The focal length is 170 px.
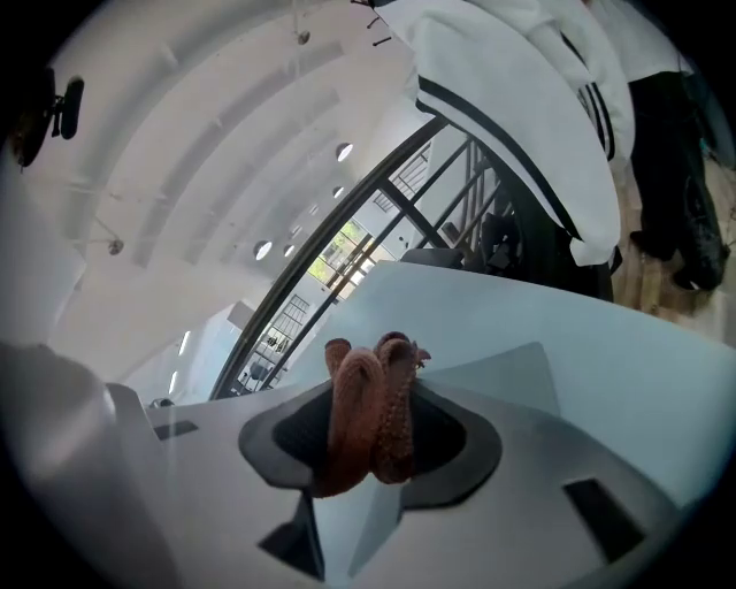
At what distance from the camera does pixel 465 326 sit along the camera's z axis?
181 millimetres

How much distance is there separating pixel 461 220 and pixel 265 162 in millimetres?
4219

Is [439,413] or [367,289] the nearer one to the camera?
[439,413]

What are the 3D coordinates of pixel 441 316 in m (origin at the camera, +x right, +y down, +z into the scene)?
(0.094, 0.032, 0.222)

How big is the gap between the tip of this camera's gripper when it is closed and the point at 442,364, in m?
0.11

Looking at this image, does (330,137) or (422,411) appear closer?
(422,411)

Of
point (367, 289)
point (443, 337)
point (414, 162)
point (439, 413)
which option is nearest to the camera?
point (439, 413)

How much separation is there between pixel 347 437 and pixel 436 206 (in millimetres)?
2706

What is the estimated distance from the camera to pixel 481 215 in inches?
34.34

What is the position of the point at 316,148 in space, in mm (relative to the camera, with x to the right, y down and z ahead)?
(-1489, -4013, 3904)

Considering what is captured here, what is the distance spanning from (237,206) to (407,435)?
4.92 m

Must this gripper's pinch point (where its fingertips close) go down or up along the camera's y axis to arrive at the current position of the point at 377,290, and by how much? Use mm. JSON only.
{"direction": "up", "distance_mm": 61}

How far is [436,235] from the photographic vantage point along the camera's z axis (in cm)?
82.4

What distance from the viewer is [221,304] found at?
13.362ft

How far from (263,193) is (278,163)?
33.17 inches

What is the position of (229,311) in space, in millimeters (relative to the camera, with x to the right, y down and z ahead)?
(-4297, 548, 4441)

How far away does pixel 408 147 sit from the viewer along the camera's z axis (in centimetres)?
68.8

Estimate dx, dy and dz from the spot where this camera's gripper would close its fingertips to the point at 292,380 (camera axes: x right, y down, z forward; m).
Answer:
(-0.264, 0.251, 0.434)

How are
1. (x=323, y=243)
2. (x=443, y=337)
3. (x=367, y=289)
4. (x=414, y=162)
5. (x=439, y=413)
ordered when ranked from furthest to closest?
(x=414, y=162) > (x=323, y=243) > (x=367, y=289) > (x=443, y=337) > (x=439, y=413)

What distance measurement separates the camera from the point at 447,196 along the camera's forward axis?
2260mm

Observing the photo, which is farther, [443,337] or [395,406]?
[443,337]

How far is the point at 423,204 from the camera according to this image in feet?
7.25

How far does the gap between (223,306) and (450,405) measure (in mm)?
5973

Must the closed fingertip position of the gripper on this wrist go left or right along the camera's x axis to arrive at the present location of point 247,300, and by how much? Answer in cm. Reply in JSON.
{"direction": "left", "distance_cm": 394.4}

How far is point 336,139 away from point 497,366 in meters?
6.27

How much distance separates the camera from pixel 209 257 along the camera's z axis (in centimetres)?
338.9

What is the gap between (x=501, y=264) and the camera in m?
0.52
